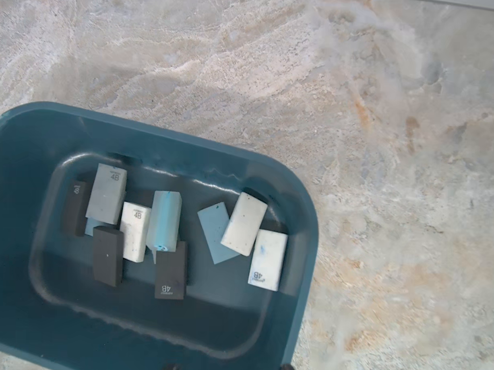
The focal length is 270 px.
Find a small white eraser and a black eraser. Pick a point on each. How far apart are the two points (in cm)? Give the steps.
Small white eraser: pixel (249, 212), depth ~ 22.4 cm
Black eraser: pixel (171, 261), depth ~ 22.2 cm
Gap across the image ~ 7.3 cm
Depth gap = 22.4 - 22.2 = 0.2 cm
Distance = sqrt(gap across the image**2 + depth gap**2) = sqrt(7.3**2 + 0.2**2) = 7.3 cm
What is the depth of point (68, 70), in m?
0.259
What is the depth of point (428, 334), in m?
0.225
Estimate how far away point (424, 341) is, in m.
0.225
